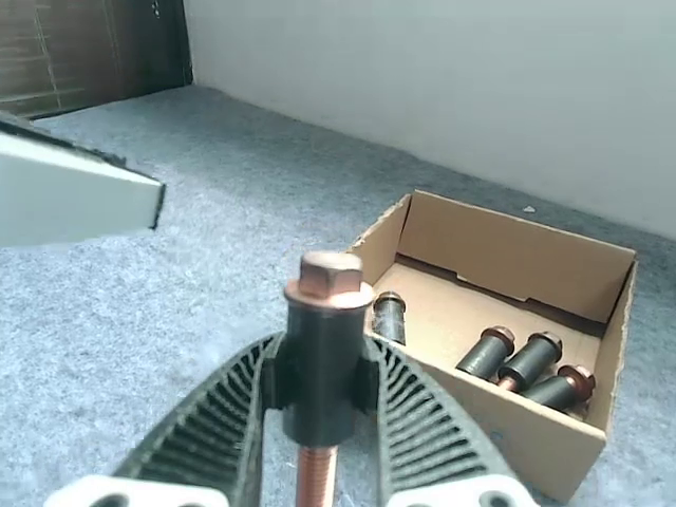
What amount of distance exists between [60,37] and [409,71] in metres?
0.44

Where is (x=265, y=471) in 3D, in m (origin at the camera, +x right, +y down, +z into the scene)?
(-0.039, 0.101, 0.223)

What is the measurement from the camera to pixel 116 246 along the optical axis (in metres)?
0.37

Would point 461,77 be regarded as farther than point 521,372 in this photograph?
Yes

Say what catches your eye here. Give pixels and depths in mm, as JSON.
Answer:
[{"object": "bolt", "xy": [330, 277], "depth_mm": 102}, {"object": "sleeve", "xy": [319, 348], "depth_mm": 106}]

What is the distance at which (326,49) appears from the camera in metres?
0.56

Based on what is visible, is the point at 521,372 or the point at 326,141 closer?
the point at 521,372

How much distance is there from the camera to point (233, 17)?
631 millimetres

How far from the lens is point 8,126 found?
120 millimetres

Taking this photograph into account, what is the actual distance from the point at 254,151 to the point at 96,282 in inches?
10.08

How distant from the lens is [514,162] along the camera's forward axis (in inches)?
18.70

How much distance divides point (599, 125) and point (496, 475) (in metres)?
0.41

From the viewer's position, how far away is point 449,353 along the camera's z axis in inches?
11.29

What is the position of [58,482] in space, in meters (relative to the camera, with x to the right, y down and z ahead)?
(-0.132, 0.103, 0.215)

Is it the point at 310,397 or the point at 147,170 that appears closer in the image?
the point at 310,397

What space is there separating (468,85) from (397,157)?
0.357 ft

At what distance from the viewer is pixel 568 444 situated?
0.20m

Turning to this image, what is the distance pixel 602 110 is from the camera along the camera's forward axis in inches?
16.03
